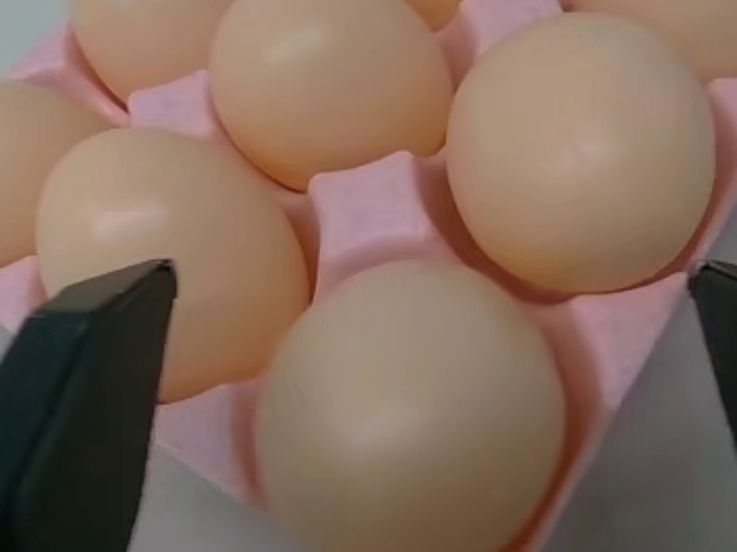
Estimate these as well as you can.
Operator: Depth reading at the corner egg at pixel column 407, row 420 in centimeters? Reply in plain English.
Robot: Looking through the camera, the corner egg at pixel column 407, row 420 is about 9.3 cm away.
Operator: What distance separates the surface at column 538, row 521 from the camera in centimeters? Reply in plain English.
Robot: The depth of the surface at column 538, row 521 is 10.7 cm.
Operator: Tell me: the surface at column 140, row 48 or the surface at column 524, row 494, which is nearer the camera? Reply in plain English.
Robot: Between the surface at column 140, row 48 and the surface at column 524, row 494, the lens is nearest to the surface at column 524, row 494.
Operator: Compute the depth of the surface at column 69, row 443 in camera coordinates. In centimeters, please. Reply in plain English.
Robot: Looking through the camera, the surface at column 69, row 443 is about 6.9 cm away.
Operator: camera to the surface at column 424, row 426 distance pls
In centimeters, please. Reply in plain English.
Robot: The surface at column 424, row 426 has a depth from the camera of 9.3 cm.
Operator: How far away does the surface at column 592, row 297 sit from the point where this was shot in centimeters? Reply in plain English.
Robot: The distance from the camera to the surface at column 592, row 297 is 11.8 cm.
